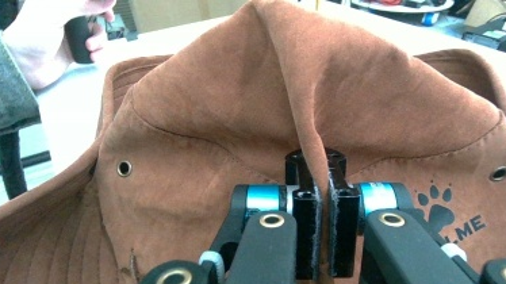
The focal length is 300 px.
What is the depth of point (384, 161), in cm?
15.9
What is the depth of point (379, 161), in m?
0.158
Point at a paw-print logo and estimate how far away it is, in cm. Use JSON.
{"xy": [441, 219], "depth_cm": 15.4}
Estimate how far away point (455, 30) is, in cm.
247.3
